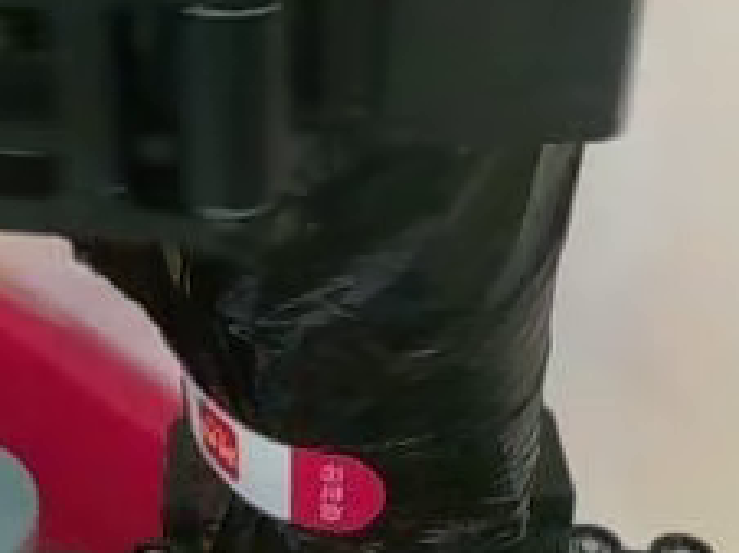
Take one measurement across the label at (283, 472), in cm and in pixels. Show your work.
Actual span ≈ 2.3 cm
Edge pixels: (187, 423), (379, 522)
Span in the image = √((379 − 187)² + (522 − 423)²) = 216 px
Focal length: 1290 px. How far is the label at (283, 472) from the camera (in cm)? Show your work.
Distance from the camera = focal length × actual span / span in the image = 1290 × 2.3 / 216 = 13.7 cm
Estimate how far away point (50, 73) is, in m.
0.08
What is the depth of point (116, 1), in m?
0.07
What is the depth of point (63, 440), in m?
0.40
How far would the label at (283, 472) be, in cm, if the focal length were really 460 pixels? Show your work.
Distance from the camera = focal length × actual span / span in the image = 460 × 2.3 / 216 = 4.9 cm
